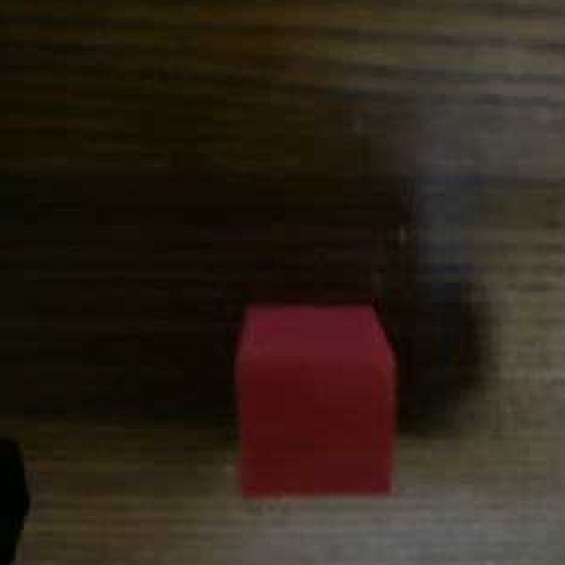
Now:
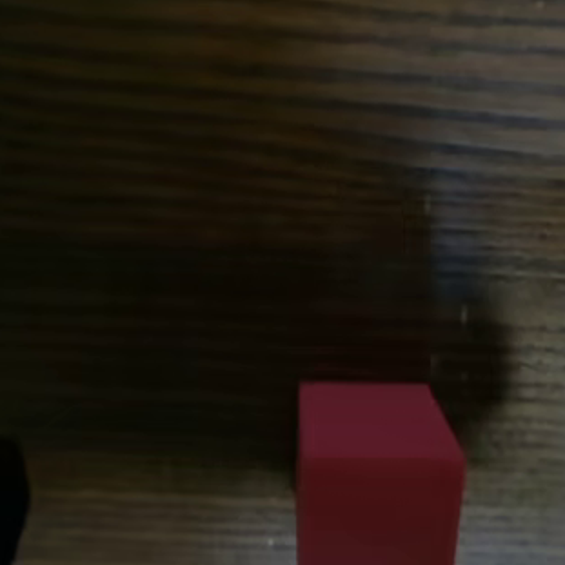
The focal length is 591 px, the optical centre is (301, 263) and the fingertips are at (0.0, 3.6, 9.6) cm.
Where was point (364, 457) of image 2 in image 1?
[297, 361]
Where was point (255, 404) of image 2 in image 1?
[206, 331]
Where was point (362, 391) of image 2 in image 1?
[307, 313]
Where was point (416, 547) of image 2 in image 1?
[354, 450]
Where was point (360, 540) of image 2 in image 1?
[300, 443]
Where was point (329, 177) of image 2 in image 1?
[260, 104]
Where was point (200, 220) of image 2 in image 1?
[140, 151]
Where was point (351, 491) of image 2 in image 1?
[287, 394]
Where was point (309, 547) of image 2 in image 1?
[251, 450]
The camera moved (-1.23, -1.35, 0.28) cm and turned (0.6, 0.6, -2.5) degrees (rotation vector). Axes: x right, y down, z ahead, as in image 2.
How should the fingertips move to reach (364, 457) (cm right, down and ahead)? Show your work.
Match in image 1: (297, 361)
Lens distortion: small
Corrected for the turn = (297, 361) rotated by (-0.6, -0.6, 2.5) degrees = (286, 367)
Shift in y = 367 - 457 = -90 px
Pixels from centre = 367 - 263 = 104 px
Depth = (focal length · move down - pixels from centre · move ahead) / shift = (591 · (-1.35) - 104 · 0.28) / (-90) = (-797.85 - 29.12) / (-90) = -826.97 / (-90) = 9.2 cm
Right of the camera = (x - centre x) · depth / focal length = (364 - 301) · 9.2 / 591 = 1.0 cm
Down from the camera = (y - centre y) · depth / focal length = (457 - 263) · 9.2 / 591 = 3.0 cm
Offset = (right, down, depth) - fingertips = (1.0, 3.0, 9.2) - (0.0, 3.6, 9.6) = (1.0, -0.6, -0.4) cm
Between the fingers? yes
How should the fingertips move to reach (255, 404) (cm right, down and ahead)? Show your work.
Match in image 1: (206, 331)
Lens distortion: small
Corrected for the turn = (206, 331) rotated by (-0.6, -0.6, 2.5) degrees = (196, 333)
Shift in y = 333 - 404 = -71 px
Pixels from centre = 333 - 263 = 70 px
Depth = (focal length · move down - pixels from centre · move ahead) / shift = (591 · (-1.35) - 70 · 0.28) / (-71) = (-797.85 - 19.6) / (-71) = -817.45 / (-71) = 11.5 cm
Right of the camera = (x - centre x) · depth / focal length = (255 - 301) · 11.5 / 591 = -0.9 cm
Down from the camera = (y - centre y) · depth / focal length = (404 - 263) · 11.5 / 591 = 2.7 cm
Offset = (right, down, depth) - fingertips = (-0.9, 2.7, 11.5) - (0.0, 3.6, 9.6) = (-0.9, -0.9, 1.9) cm
Between the fingers? no
